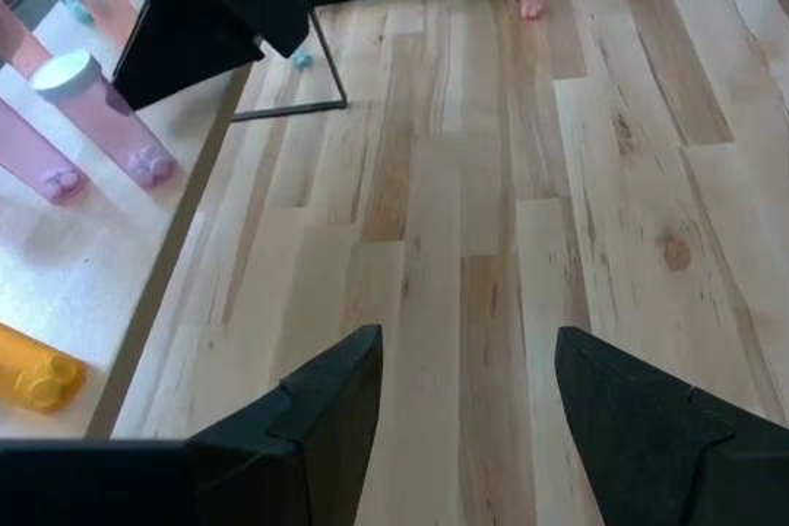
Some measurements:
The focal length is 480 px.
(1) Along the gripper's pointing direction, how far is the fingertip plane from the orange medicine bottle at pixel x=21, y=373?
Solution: Roughly 4.8 cm.
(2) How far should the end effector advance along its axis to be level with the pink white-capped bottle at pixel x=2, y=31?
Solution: Roughly 22.2 cm.
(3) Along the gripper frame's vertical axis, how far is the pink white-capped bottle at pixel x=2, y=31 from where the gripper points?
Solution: 9.3 cm up.
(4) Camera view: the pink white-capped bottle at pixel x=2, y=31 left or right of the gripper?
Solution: Left.
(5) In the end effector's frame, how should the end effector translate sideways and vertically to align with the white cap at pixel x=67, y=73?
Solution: 16.2 cm to the left, then 6.4 cm up.
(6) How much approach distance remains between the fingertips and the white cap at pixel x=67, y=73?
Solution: Roughly 11.0 cm.
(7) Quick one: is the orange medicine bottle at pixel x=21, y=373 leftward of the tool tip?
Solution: Yes.
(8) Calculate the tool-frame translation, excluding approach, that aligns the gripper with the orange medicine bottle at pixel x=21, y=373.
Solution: 16.0 cm to the left, then 3.8 cm down.
